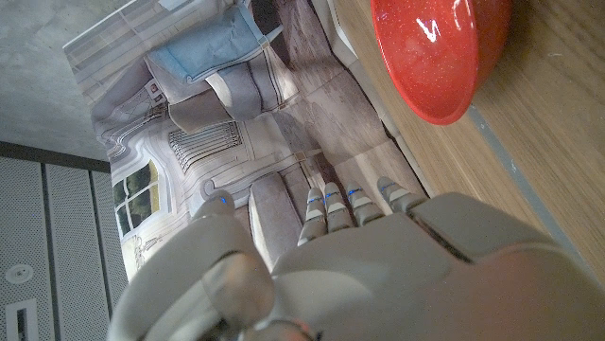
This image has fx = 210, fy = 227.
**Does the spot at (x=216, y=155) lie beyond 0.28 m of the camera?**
Yes.

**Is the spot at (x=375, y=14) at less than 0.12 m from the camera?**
No.

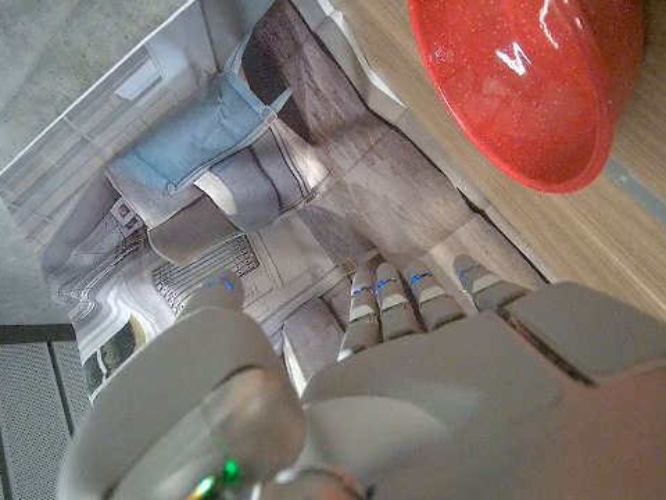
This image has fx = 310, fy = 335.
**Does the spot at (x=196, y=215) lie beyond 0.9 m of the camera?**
No.

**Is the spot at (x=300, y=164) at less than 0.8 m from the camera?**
Yes.

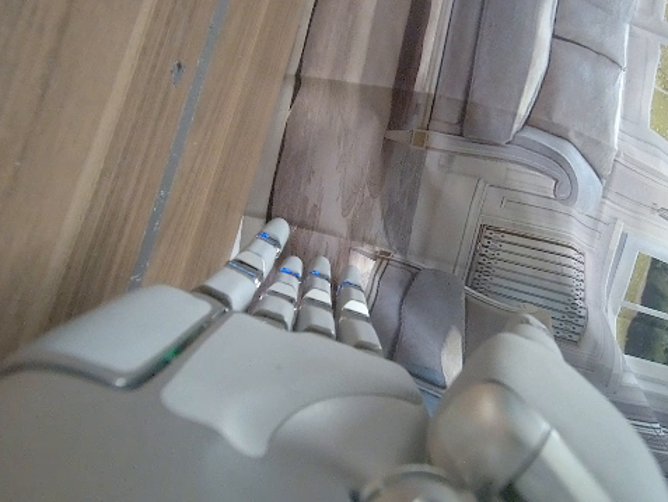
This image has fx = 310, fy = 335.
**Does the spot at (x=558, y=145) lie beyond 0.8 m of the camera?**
No.

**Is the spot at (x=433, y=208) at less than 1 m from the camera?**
Yes.

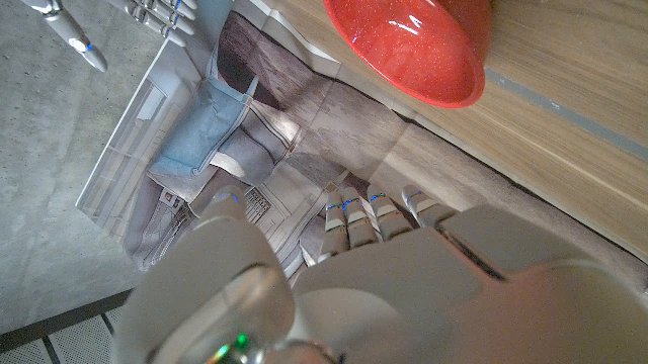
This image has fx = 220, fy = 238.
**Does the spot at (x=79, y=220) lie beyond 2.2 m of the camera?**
No.

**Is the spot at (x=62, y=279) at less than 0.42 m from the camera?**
No.

